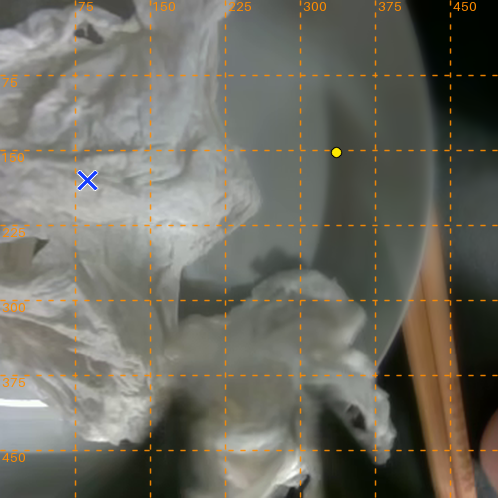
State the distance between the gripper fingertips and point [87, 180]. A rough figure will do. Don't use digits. fifty-eight millimetres
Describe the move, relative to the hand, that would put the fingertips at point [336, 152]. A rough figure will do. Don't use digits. twenty-two millimetres right, forty-four millimetres up and forty-four millimetres forward
